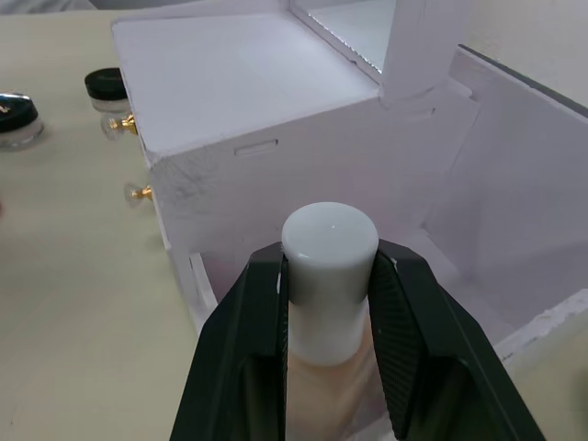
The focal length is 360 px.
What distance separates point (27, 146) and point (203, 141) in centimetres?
27.3

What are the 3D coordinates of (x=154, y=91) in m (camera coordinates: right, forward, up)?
(-0.070, 0.178, 0.063)

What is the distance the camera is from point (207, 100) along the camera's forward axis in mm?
173

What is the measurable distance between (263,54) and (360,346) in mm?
176

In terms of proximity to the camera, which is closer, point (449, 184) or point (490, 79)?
point (490, 79)

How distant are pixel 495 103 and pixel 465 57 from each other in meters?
0.031

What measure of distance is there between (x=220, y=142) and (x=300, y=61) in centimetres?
8.9

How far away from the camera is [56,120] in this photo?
0.355 metres

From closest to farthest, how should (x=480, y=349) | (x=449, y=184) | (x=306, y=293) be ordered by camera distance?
(x=480, y=349), (x=306, y=293), (x=449, y=184)

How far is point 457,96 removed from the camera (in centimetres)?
19.5

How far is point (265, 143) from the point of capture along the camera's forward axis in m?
0.161

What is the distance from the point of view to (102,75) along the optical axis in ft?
1.194

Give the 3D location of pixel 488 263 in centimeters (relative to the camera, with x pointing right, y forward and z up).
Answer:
(12.0, 22.4, -2.9)

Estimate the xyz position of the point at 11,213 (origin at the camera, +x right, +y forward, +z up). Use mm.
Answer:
(-214, 267, 3)

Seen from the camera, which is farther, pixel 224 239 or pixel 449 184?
pixel 449 184

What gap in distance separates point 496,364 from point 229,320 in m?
0.047

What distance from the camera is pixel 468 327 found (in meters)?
0.063

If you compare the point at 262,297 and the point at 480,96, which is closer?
the point at 262,297

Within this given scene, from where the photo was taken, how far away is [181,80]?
187 millimetres

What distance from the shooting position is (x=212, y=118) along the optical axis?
161 millimetres

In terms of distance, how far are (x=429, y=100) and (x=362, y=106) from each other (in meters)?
0.042

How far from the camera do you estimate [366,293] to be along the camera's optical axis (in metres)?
0.097

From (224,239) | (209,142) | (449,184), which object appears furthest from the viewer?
(449,184)
